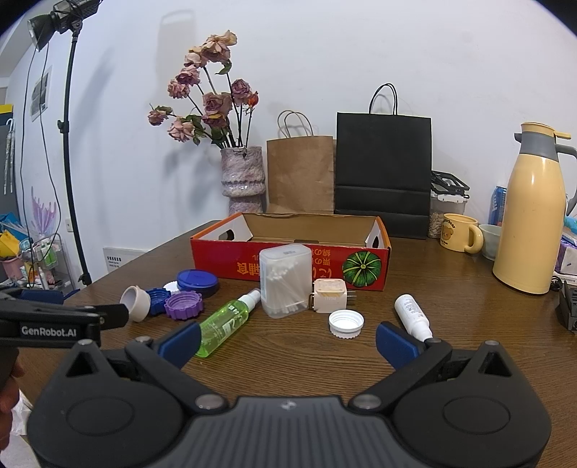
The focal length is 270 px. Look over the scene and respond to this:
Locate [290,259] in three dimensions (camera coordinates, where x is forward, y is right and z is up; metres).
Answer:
(0.321, 0.001, 0.001)

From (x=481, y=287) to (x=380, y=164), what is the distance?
394mm

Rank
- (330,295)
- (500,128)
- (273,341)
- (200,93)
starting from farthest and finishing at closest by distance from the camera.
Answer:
1. (200,93)
2. (500,128)
3. (330,295)
4. (273,341)

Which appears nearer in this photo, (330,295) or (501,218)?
(330,295)

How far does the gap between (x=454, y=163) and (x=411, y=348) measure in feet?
2.583

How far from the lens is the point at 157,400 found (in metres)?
0.051

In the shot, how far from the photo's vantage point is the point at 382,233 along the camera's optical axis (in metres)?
0.455

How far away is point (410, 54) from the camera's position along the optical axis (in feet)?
1.848

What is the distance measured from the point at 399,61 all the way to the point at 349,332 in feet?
2.552

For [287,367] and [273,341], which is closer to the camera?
[287,367]

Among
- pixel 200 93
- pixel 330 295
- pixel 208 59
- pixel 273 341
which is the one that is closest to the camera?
pixel 273 341

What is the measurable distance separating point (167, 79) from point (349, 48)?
0.680m

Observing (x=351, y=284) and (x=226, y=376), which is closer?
(x=226, y=376)

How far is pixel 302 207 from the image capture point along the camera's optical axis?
758 millimetres

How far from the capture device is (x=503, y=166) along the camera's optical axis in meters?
0.602

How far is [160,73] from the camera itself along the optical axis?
2.552 ft

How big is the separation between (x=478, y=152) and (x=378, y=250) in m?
0.599

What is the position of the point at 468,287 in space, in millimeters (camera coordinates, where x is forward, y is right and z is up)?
(391, 311, -48)

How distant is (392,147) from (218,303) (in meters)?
0.552

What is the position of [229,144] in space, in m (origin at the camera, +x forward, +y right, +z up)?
(0.708, -0.176, 0.334)

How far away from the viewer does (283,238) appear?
64.3cm

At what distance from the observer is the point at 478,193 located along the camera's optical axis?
66.2cm

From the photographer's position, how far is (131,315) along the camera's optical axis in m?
0.303
